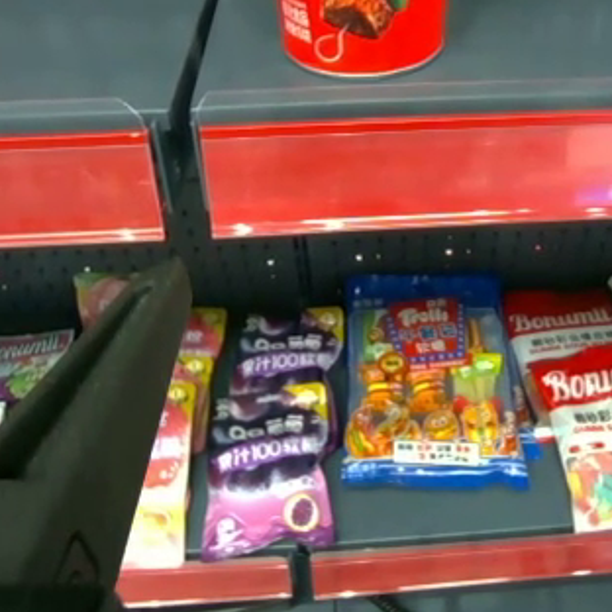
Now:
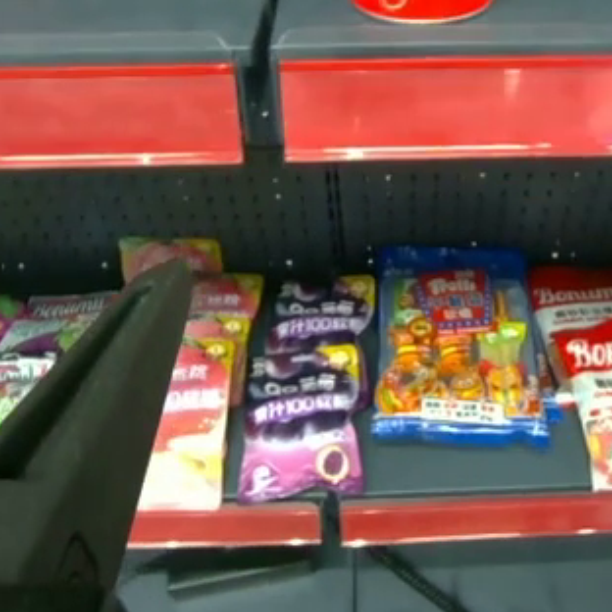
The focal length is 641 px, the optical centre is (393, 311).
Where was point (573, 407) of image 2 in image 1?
[553, 442]
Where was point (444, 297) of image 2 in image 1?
[415, 329]
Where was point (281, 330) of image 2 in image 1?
[246, 368]
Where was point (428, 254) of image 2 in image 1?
[399, 282]
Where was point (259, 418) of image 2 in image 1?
[224, 466]
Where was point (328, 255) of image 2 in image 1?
[295, 286]
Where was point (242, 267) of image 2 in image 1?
[205, 301]
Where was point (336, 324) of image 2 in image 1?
[303, 360]
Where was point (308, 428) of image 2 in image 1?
[275, 475]
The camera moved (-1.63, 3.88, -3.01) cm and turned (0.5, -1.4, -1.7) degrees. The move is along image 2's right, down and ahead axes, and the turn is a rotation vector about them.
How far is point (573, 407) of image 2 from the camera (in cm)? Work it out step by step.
In image 1: (553, 442)
Lens distortion: small
Corrected for the turn = (553, 442) rotated by (-0.5, 1.4, 1.7) degrees = (566, 454)
Disparity in y = 454 - 407 = 47 px
Pixels from centre = 454 - 311 = 143 px
Depth = (focal length * move down - pixels from centre * move ahead) / disparity = (641 * 3.88 - 143 * (-3.01)) / 47 = (2487.08 - (-430.43)) / 47 = 2917.51 / 47 = 62.1 cm
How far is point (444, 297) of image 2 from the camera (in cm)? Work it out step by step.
In image 1: (415, 329)
Lens distortion: small
Corrected for the turn = (415, 329) rotated by (-0.5, 1.4, 1.7) degrees = (430, 336)
Disparity in y = 336 - 297 = 39 px
Pixels from centre = 336 - 311 = 25 px
Depth = (focal length * move down - pixels from centre * move ahead) / disparity = (641 * 3.88 - 25 * (-3.01)) / 39 = (2487.08 - (-75.25)) / 39 = 2562.33 / 39 = 65.7 cm
